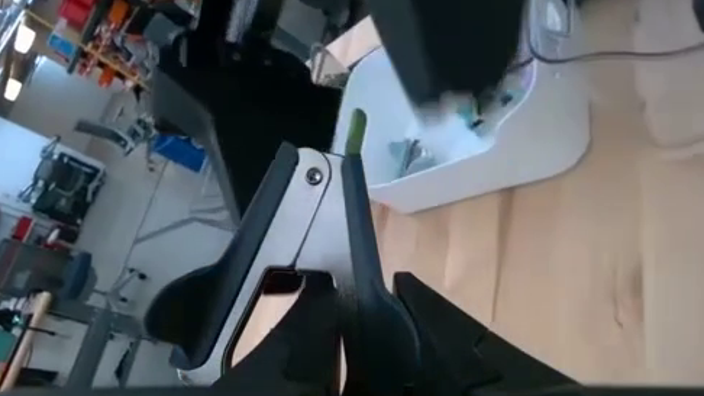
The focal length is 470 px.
Depth-wise, of the grey stapler at pixel (278, 247) and the point at (309, 28), the nearer is the grey stapler at pixel (278, 247).
Depth-wise, of the point at (183, 97) and the point at (561, 327), the nearer is the point at (183, 97).
Depth-wise, of the point at (123, 316) and the point at (548, 80), the nearer is the point at (548, 80).
Depth-wise, of the point at (675, 132) and the point at (165, 240), the nearer is the point at (675, 132).
As the crow flies, the grey stapler at pixel (278, 247) to the point at (309, 28) is 322.5 cm.
The estimated distance from the point at (675, 132) to the point at (548, 80) is 8.0 cm.
The real-world distance between the point at (183, 97) and the point at (165, 240) is approximately 413.2 cm.
